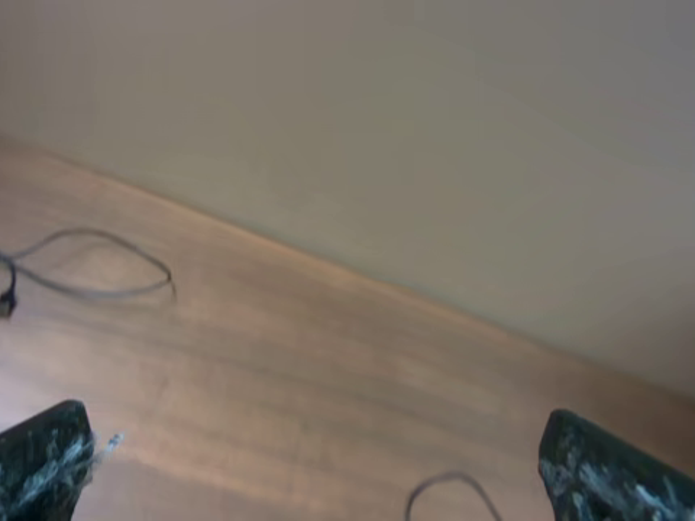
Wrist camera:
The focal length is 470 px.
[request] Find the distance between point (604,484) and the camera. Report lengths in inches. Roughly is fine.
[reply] approximately 3 inches
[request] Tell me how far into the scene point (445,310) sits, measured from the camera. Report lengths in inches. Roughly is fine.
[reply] approximately 31 inches
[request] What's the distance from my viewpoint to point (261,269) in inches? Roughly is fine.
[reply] approximately 26 inches
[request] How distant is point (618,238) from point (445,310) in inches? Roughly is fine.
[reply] approximately 11 inches
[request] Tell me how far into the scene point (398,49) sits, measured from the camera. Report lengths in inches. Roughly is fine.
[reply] approximately 21 inches
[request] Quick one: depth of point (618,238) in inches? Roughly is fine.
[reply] approximately 27 inches
